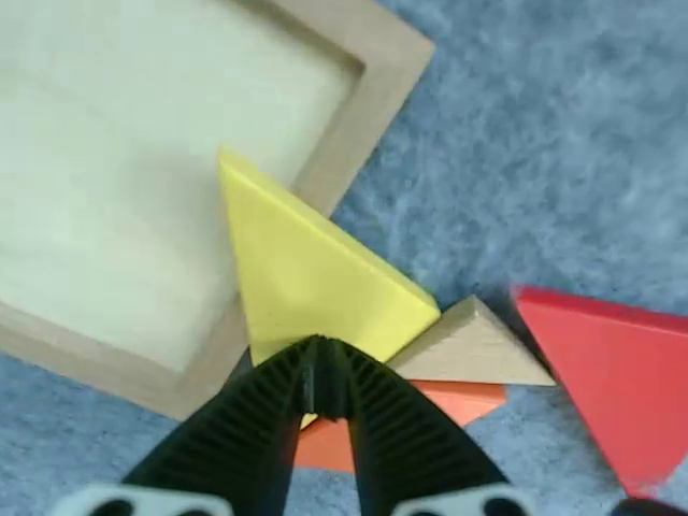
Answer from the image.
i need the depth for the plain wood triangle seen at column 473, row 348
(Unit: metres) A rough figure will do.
0.12 meters
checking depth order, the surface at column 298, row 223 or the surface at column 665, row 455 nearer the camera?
the surface at column 298, row 223
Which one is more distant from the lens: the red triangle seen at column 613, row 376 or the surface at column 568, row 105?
the red triangle seen at column 613, row 376
